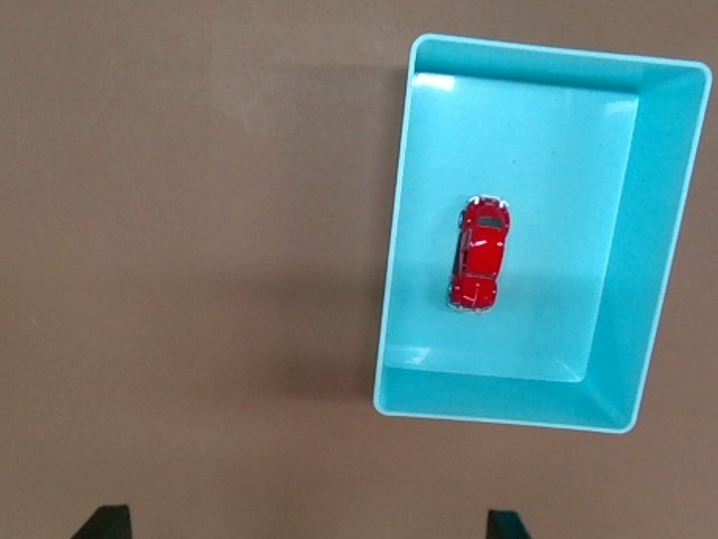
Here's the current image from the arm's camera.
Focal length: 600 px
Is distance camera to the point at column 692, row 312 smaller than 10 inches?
No.

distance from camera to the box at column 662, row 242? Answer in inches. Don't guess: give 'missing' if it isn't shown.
Roughly 20.4 inches.

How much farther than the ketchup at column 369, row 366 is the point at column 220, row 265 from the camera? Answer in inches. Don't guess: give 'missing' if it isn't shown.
missing

